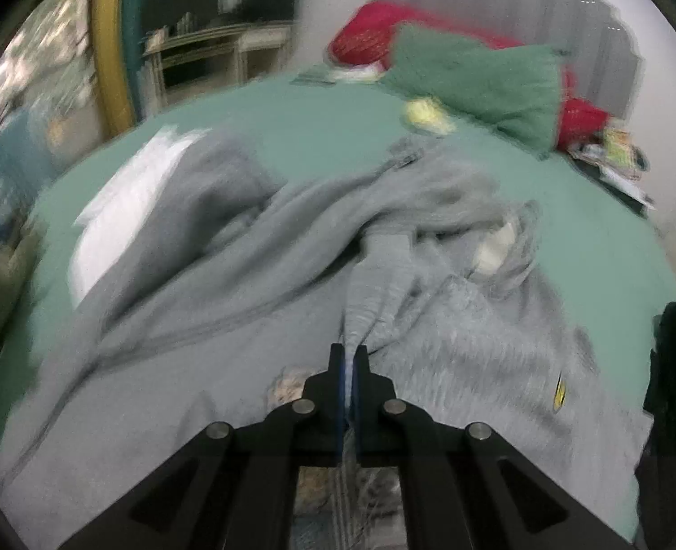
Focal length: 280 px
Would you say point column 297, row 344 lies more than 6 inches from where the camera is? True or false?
true

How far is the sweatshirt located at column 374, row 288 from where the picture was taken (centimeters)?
20.0 centimeters

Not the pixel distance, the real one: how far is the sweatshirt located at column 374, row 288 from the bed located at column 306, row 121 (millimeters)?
433 millimeters

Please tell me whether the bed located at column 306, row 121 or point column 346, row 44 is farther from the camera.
point column 346, row 44

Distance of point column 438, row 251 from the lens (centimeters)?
24.1 centimeters

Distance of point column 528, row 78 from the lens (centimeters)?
48.2 centimeters

